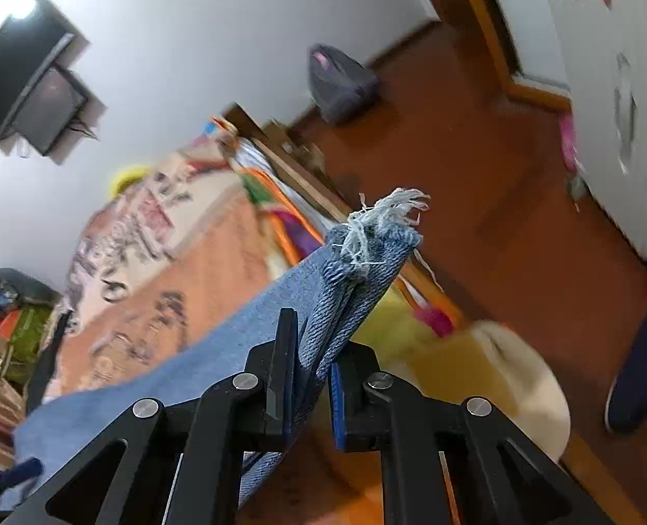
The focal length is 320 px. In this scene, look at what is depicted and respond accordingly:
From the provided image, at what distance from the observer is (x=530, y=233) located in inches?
26.45

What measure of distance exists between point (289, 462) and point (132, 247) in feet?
1.47

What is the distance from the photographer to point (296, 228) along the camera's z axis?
38.9 centimetres

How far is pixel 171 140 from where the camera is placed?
4.633 feet

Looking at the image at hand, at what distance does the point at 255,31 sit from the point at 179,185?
127.0 centimetres

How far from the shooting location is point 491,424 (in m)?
0.06

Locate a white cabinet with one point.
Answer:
[642, 116]

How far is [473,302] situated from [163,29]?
1.67 metres

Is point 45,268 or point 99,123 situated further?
point 45,268

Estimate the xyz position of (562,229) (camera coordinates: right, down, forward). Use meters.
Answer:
(0.585, -0.069, 0.620)

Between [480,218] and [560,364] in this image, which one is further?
[480,218]

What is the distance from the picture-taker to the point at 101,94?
1.11 metres

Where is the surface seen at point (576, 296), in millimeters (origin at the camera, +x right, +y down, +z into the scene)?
(550, 84, 532)

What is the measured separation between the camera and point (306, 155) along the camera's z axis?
0.99 meters

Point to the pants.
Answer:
[368, 255]

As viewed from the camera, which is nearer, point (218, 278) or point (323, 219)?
point (218, 278)

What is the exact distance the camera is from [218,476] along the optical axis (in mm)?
49

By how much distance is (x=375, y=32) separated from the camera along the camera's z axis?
150.4 centimetres

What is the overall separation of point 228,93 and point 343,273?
5.373ft
